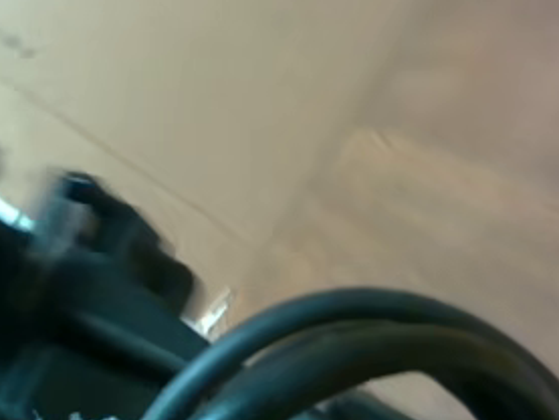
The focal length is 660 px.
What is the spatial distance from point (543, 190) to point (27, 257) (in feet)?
1.634

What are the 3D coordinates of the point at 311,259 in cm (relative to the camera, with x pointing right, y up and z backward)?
(3.7, -6.3, -85.3)

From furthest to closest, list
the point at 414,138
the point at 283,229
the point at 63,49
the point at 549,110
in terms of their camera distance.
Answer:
the point at 283,229
the point at 63,49
the point at 414,138
the point at 549,110

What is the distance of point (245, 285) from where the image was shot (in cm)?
97.0

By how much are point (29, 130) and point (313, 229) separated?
1.361ft

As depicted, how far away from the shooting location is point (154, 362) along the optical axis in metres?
0.162

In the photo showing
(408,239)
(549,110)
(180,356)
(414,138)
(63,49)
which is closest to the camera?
(180,356)

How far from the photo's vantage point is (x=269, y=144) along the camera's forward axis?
38.24 inches

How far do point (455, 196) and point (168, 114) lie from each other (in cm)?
42.3

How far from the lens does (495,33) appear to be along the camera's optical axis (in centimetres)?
80.8

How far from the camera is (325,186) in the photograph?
0.950 metres

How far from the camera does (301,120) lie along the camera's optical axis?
0.977m

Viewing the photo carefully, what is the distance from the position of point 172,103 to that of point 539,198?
513mm

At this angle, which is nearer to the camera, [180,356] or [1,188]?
[180,356]

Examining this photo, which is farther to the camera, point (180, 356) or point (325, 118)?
point (325, 118)

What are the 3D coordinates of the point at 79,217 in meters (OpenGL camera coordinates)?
(-0.061, -0.002, -0.193)

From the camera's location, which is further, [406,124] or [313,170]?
[313,170]

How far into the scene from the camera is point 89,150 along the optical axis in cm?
90.4

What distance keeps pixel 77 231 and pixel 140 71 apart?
0.753 m

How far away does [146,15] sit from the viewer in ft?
2.929

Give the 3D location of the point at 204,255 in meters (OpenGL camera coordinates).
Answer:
(-0.113, -0.068, -0.974)

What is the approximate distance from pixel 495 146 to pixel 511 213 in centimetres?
10.0

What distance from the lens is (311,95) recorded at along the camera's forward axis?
97.5 cm
